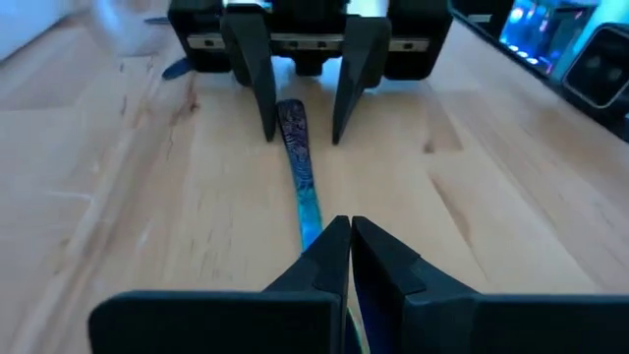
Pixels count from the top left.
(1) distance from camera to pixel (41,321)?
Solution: ~116 mm
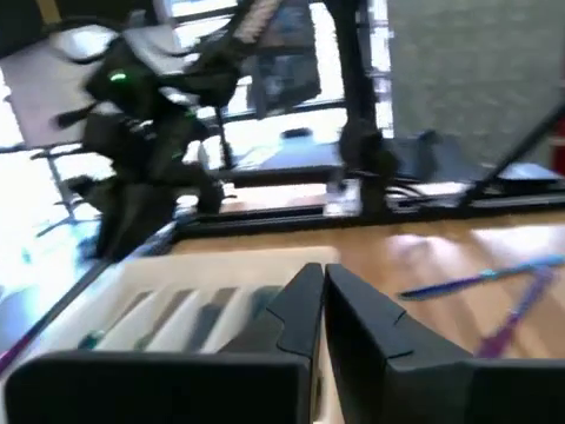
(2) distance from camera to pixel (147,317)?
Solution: ~485 mm
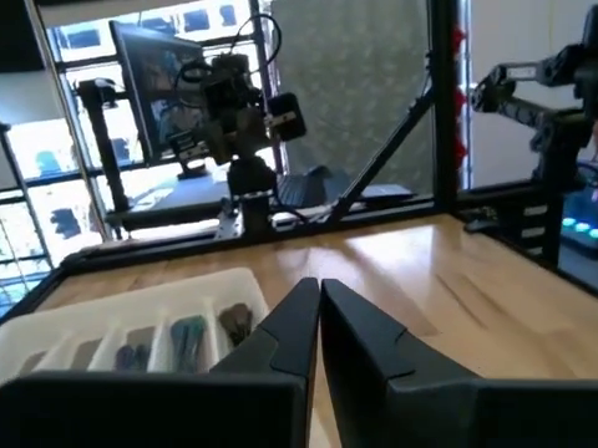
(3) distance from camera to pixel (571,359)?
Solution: ~384 mm
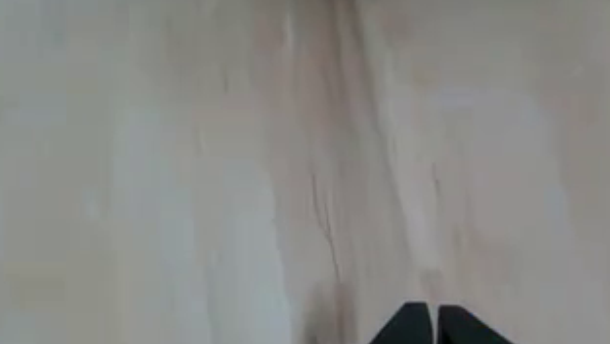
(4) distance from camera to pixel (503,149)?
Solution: ~192 mm
